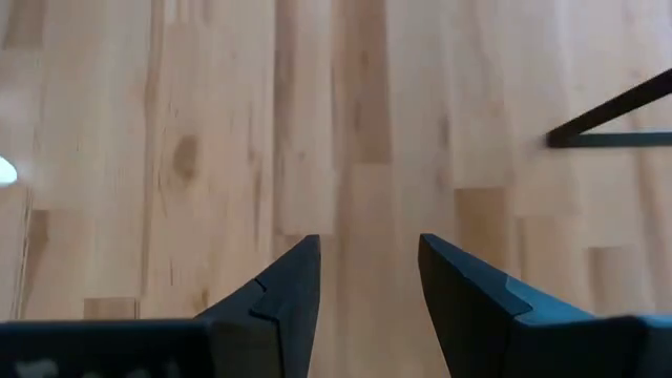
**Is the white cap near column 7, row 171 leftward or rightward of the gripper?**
left

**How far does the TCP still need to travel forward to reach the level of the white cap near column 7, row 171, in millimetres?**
137 mm

